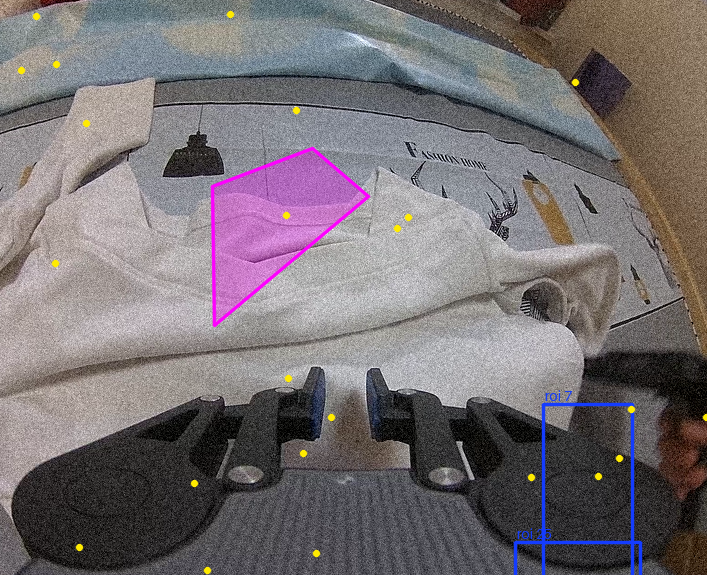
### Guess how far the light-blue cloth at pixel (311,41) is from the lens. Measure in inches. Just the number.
16.1

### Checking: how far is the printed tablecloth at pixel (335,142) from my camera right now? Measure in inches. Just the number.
13.9

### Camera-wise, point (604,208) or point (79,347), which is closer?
point (79,347)

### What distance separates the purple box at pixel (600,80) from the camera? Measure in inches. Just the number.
33.7

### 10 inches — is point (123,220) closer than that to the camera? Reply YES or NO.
YES

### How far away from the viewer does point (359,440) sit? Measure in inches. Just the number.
6.5

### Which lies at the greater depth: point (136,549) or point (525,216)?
point (525,216)

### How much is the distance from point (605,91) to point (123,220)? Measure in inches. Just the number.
58.8

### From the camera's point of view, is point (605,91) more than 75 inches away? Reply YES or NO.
NO

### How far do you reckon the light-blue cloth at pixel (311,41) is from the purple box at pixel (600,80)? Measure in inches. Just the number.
46.0

